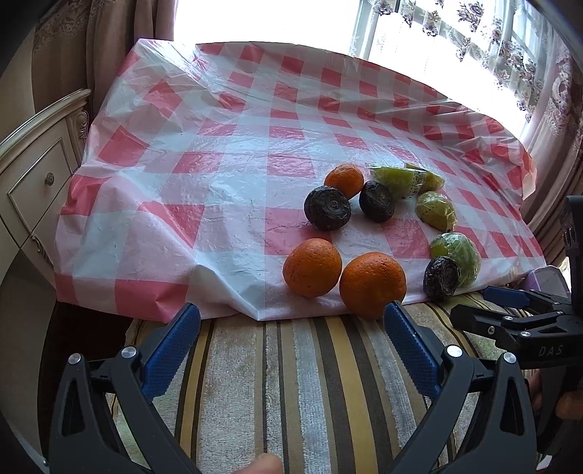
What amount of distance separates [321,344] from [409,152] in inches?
16.52

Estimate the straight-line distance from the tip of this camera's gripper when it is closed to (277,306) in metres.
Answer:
0.018

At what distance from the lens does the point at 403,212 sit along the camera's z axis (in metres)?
0.238

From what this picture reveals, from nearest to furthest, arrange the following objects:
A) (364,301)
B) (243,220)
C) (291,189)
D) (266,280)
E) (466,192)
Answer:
(364,301), (266,280), (243,220), (291,189), (466,192)

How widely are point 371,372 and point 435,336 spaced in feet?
0.157

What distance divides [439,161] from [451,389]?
52.0cm

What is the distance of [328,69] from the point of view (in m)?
0.485

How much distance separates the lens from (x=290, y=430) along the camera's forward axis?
3.11 inches

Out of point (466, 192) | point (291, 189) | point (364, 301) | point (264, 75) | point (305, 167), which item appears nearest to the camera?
point (364, 301)

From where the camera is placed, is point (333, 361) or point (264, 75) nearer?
point (333, 361)

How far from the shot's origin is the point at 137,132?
0.225 meters

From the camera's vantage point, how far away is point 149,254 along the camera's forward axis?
123mm

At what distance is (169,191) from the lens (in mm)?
205

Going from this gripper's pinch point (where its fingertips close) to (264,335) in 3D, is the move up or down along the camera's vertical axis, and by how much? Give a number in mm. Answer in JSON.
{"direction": "down", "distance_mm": 22}

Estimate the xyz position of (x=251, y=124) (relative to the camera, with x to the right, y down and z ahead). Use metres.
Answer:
(-0.072, -0.204, 0.348)

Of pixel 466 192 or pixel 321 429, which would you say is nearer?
pixel 321 429

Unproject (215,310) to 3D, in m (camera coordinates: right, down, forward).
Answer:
(-0.049, 0.043, 0.132)

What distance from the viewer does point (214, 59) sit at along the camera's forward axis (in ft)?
1.298

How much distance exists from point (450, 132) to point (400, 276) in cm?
65.1

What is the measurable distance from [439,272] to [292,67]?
594 millimetres

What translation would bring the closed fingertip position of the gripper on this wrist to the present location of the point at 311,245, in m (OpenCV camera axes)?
(0.012, -0.032, 0.009)

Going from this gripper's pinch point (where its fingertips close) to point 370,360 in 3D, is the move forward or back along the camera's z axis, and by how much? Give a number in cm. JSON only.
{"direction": "back", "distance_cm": 2.1}

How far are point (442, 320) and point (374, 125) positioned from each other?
49.8 centimetres

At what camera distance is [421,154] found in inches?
15.85

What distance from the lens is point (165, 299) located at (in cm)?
11.2

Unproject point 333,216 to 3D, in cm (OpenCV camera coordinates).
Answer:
(3.4, -2.2, 18.4)

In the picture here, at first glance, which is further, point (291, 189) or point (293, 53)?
point (293, 53)
